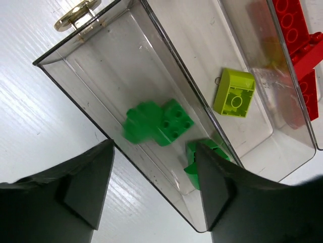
(1) my fingertips and the green brick located at (169, 124), less than 3 centimetres apart?
Solution: no
(2) Question for the scene: gripper goes 10 centimetres ahead in its facing direction — is the brass-coloured fitting located at (76, 12) still beyond it?
Solution: no
(3) How far does the hand need to go straight ahead to be even with the tray located at (86, 56)? (in cm) Number only.
Solution: 8.1
(4) How much lateral travel brings the tool tip in line with the tray located at (86, 56)? (in cm)
Solution: left by 6.4
(5) Does the brass-coloured fitting located at (76, 12) appear on the left or right relative to the tool tip?
Solution: left
